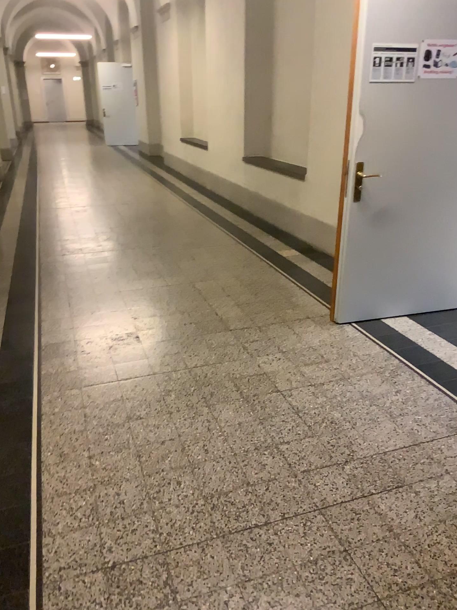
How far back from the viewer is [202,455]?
223 centimetres

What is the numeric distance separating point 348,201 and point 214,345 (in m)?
1.23

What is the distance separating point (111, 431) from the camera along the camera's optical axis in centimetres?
239

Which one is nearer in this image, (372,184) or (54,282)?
(372,184)

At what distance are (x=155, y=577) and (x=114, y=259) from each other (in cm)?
344

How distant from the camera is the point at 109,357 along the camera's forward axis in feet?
10.0

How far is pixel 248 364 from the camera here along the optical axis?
2.98 meters

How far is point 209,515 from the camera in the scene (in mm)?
1916

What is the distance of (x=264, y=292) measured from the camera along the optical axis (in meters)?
4.02

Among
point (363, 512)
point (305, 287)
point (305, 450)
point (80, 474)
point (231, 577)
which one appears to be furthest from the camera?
point (305, 287)

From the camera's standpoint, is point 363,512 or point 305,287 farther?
point 305,287

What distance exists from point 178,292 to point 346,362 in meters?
1.55

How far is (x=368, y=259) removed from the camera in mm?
3386

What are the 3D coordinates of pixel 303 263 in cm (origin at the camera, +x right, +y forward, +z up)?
(68, 460, 37)

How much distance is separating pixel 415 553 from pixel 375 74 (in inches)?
97.5

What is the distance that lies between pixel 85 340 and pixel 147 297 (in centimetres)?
78

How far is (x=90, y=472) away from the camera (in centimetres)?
213

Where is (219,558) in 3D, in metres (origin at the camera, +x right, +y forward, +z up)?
(-0.03, 1.74, -0.86)

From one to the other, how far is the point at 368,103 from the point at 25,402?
99.5 inches

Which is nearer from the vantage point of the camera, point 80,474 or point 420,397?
point 80,474

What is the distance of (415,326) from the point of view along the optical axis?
11.3ft

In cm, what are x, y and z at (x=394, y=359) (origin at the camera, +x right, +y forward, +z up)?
(98, 303, -32)

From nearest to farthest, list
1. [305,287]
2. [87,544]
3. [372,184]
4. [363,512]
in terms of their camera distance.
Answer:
1. [87,544]
2. [363,512]
3. [372,184]
4. [305,287]
